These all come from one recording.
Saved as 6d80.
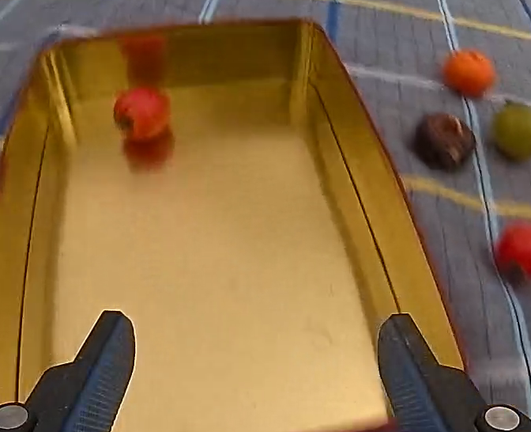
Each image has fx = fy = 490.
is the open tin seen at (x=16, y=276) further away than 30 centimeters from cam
No
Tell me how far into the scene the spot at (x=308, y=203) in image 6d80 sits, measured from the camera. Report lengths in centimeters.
25.6 centimeters
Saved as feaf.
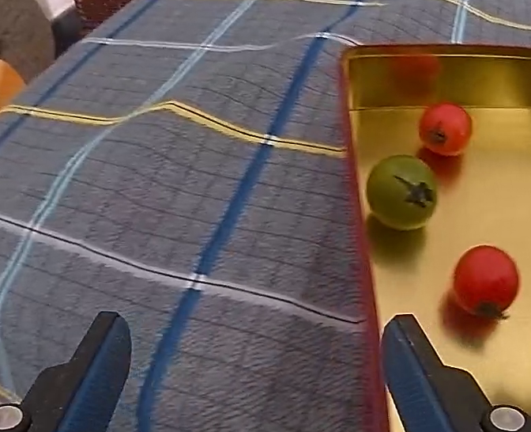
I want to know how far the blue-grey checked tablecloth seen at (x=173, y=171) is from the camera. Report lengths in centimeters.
27.6 centimeters
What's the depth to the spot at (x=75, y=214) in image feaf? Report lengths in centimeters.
25.5 centimeters
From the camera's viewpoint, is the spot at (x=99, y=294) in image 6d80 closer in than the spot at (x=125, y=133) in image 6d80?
Yes
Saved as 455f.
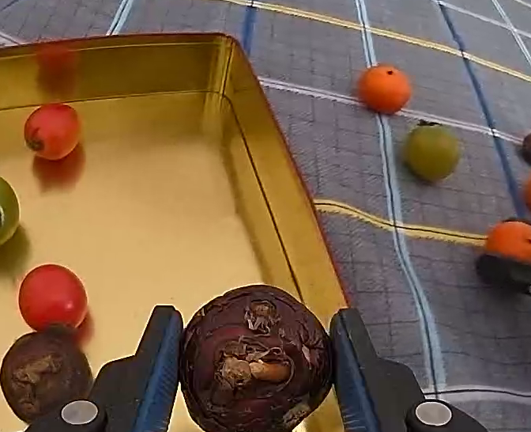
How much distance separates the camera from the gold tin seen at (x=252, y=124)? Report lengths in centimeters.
27.1 centimeters
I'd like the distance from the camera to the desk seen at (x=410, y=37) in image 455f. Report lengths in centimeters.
42.0 centimeters
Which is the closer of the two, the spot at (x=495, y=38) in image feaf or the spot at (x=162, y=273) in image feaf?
The spot at (x=162, y=273) in image feaf
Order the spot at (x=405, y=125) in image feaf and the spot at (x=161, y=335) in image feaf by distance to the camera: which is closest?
The spot at (x=161, y=335) in image feaf
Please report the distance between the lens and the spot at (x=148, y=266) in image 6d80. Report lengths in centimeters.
22.8 centimeters
